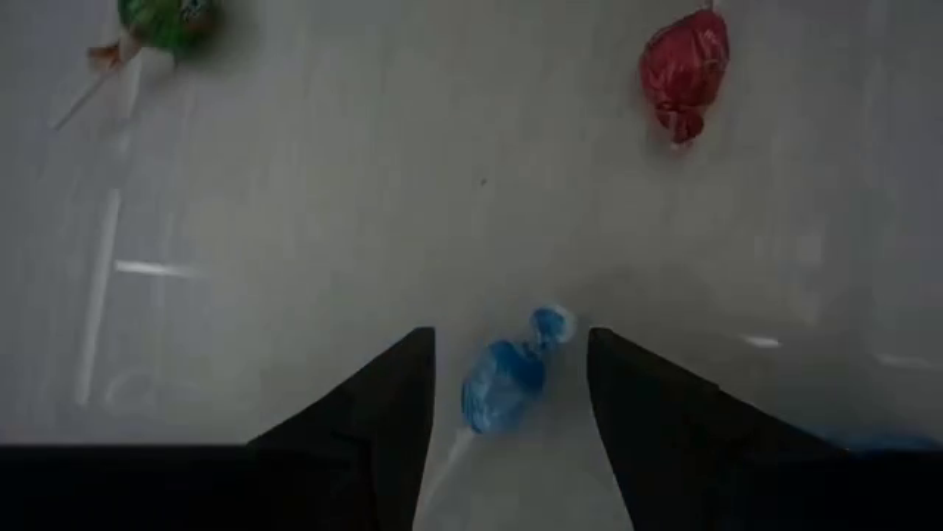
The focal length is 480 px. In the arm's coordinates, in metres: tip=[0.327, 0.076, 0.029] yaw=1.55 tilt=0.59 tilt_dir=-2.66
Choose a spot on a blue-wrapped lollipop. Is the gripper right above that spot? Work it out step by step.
Blue-wrapped lollipop: at (503, 379)
Spot straight below the gripper: (542, 351)
Error right in the image ≈ -0.010 m
Error up in the image ≈ -0.008 m
Image right, in the arm's axes = (cos(yaw), sin(yaw)) = (cos(1.55), sin(1.55)) = (0.021, 1.000)
Image up, in the arm's axes = (-sin(yaw), cos(yaw)) = (-1.000, 0.021)
Move = error right × image right + error up × image up = -0.010 × (0.021, 1.000) + (-0.008) × (-1.000, 0.021) = (0.008, -0.010) m
Target = tip + move = (0.327, 0.076) + (0.008, -0.010) = (0.335, 0.066) m
Distance to move = √(0.008² + (-0.010)²) = 0.013 m
Lined up (within 0.02 m)? 0.013 < 0.02, so yes
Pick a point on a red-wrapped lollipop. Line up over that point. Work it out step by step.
Red-wrapped lollipop: at (682, 73)
Spot straight below the gripper: (542, 351)
Error right in the image ≈ 0.041 m
Error up in the image ≈ 0.071 m
Image right, in the arm's axes = (cos(yaw), sin(yaw)) = (cos(1.55), sin(1.55)) = (0.021, 1.000)
Image up, in the arm's axes = (-sin(yaw), cos(yaw)) = (-1.000, 0.021)
Move = error right × image right + error up × image up = 0.041 × (0.021, 1.000) + 0.071 × (-1.000, 0.021) = (-0.070, 0.042) m
Target = tip + move = (0.327, 0.076) + (-0.070, 0.042) = (0.257, 0.118) m
Distance to move = √((-0.070)² + 0.042²) = 0.082 m
Lined up to begin with (within 0.02 m)? 0.082 ≥ 0.02, so no
